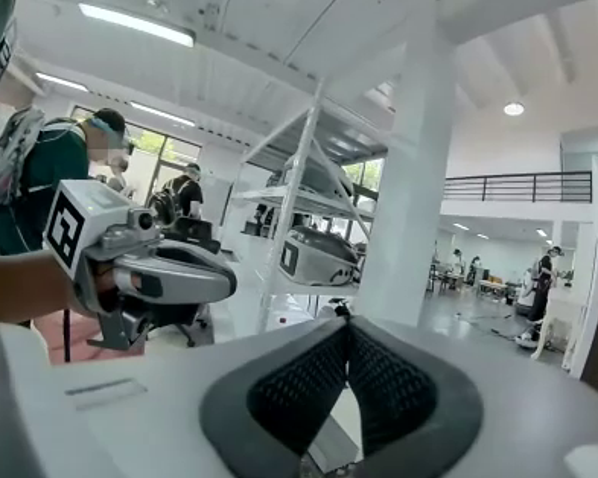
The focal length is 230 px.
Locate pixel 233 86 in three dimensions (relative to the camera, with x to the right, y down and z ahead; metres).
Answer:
(-1.028, -2.146, 2.928)

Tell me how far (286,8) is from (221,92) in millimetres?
2132

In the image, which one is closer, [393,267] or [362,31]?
[393,267]

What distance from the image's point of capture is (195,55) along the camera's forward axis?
2312 mm

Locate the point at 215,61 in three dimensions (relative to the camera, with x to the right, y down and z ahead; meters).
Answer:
(-1.144, -2.135, 2.390)

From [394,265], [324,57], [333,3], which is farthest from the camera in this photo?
[324,57]

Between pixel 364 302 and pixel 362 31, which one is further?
pixel 362 31

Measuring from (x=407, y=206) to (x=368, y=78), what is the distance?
1.537 metres

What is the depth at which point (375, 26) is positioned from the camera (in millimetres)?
1325

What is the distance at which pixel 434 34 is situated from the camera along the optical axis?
0.858 metres

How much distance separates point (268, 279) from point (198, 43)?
2.440 m

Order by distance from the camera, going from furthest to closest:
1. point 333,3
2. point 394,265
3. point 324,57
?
point 324,57, point 333,3, point 394,265

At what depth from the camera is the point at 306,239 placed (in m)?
1.147

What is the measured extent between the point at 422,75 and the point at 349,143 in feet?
1.958

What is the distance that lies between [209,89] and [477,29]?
3588mm

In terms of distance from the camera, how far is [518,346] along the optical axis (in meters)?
1.950

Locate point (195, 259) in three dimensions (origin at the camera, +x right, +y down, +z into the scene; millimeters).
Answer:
(-108, 23, 242)

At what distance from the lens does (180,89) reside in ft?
10.759

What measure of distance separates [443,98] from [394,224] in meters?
0.759

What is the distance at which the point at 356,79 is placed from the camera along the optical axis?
1802 mm

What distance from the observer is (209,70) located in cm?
263.6

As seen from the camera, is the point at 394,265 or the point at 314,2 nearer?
the point at 394,265

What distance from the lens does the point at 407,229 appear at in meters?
0.926
